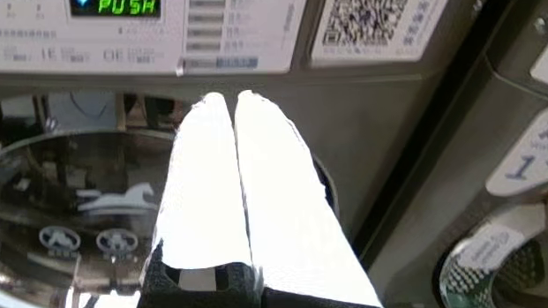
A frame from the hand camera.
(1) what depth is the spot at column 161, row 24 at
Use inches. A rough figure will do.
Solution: roughly 18 inches
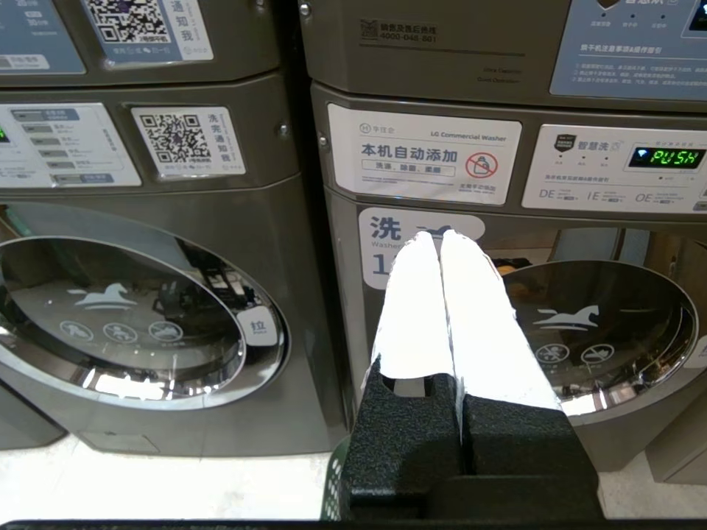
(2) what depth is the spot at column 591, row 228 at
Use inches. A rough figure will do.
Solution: roughly 21 inches
